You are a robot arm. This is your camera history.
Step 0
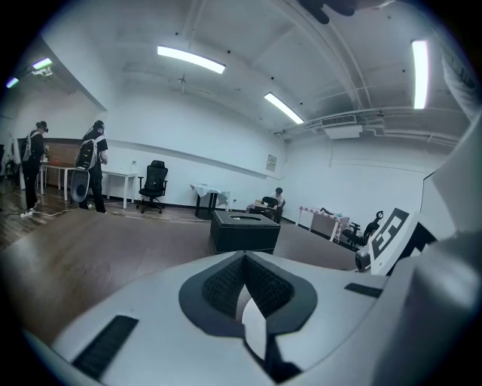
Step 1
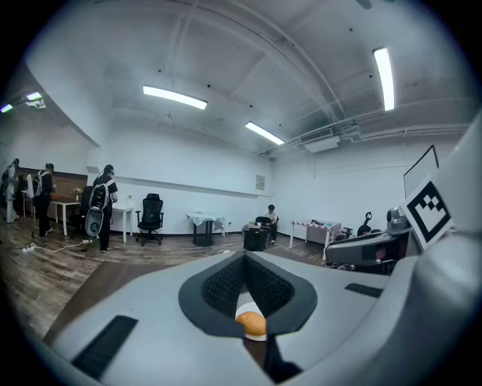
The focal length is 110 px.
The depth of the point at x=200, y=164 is 3.44 metres.
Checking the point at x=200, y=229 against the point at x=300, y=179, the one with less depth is the point at x=200, y=229.
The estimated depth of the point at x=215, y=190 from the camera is 3.77 metres.
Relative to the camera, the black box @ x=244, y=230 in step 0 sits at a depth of 0.34 metres.
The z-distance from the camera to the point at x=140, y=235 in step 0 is 0.30 metres.
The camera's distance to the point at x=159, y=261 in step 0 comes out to 0.24 metres.
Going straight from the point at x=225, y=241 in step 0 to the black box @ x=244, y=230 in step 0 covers 0.07 metres.
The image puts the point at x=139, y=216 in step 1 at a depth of 2.49 metres.
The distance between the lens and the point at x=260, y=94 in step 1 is 2.20 metres.
